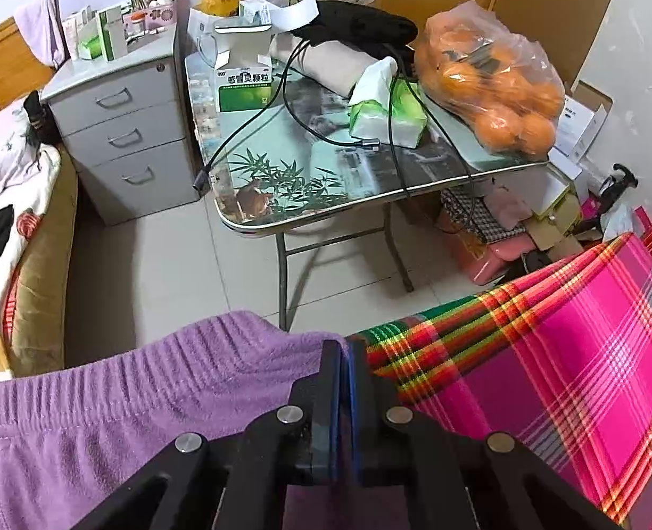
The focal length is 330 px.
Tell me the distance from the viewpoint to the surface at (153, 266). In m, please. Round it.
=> The depth is 0.94 meters.
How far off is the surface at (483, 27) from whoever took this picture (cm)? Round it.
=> 37 centimeters.
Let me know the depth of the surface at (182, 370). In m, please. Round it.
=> 0.12 meters, roughly.
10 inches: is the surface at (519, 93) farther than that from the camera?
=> yes
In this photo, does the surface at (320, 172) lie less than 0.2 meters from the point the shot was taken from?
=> no
